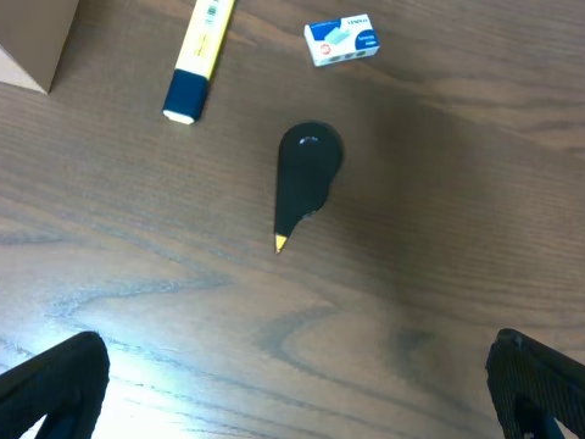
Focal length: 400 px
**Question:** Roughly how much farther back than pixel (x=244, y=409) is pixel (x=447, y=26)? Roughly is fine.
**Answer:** 7 cm

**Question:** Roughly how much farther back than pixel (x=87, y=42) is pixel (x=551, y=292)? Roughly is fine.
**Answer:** 4 cm

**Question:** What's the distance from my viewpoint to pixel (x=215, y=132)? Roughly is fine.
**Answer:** 29 cm

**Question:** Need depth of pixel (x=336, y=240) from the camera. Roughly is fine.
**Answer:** 30 cm

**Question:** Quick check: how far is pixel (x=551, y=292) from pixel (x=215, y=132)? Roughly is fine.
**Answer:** 30 cm

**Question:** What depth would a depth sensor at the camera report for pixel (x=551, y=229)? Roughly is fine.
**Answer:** 34 cm

